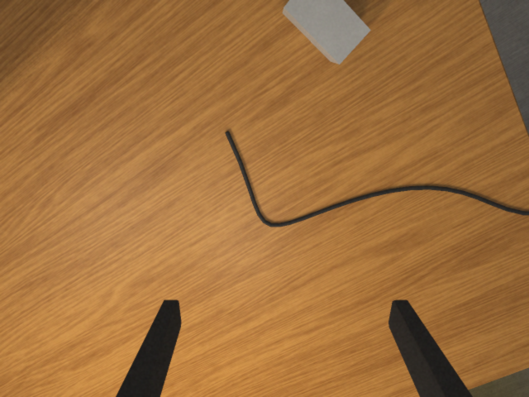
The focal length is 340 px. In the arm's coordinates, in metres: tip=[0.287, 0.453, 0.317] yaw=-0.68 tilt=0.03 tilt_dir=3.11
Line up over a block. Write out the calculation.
Block: pixel (327, 26)
Going straight down, the gripper lands at: (279, 162)
Error right in the image ~ 0.036 m
Error up in the image ~ 0.129 m
Image right, in the arm's axes = (cos(yaw), sin(yaw)) = (cos(-0.68), sin(-0.68)) = (0.778, -0.629)
Image up, in the arm's axes = (-sin(yaw), cos(yaw)) = (0.629, 0.778)
Move = error right * image right + error up * image up = 0.036 * (0.778, -0.629) + 0.129 * (0.629, 0.778) = (0.109, 0.078) m
New position = tip + move = (0.287, 0.453) + (0.109, 0.078) = (0.396, 0.531) m
Length of the move = sqrt(0.109**2 + 0.078**2) = 0.134 m
Lined up to begin with (within 0.02 m)? 0.134 >= 0.02, so no
